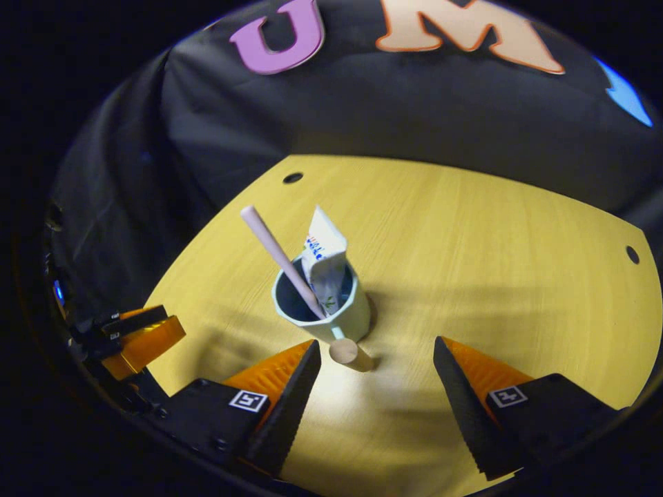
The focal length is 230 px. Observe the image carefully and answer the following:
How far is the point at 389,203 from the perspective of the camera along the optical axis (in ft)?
1.23

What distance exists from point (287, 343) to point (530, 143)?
573 mm

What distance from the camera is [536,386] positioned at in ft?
0.14

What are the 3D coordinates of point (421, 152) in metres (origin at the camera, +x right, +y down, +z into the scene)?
(0.179, -0.234, 0.398)

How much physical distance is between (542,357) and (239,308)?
0.42 meters

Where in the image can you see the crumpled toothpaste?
(325, 259)

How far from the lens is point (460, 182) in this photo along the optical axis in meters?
0.37

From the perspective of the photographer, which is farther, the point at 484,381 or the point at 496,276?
the point at 496,276

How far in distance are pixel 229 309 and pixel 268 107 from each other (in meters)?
0.42

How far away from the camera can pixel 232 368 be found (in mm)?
245

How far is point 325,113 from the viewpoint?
14.22 inches

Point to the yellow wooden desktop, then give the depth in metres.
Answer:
(506, 255), 0.248 metres

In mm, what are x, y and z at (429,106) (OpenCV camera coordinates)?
(158, -298, 296)

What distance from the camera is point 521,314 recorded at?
0.19 meters

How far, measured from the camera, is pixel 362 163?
480 millimetres

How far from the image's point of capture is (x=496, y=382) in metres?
0.06

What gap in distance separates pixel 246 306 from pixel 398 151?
43.8 centimetres

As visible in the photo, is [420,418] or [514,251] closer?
[420,418]

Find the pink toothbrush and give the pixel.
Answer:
[278, 257]

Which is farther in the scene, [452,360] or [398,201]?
[398,201]
